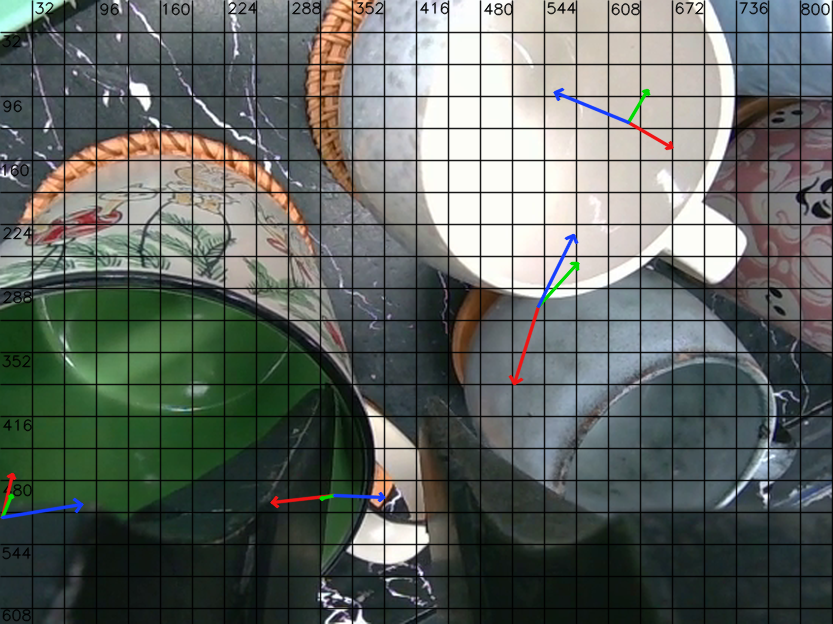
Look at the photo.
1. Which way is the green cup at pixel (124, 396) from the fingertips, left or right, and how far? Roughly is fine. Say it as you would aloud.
Nine centimetres to the left.
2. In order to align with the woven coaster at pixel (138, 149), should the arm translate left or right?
Left.
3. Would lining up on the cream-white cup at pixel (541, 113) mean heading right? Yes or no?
Yes.
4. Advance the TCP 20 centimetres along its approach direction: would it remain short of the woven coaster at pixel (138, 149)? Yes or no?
No.
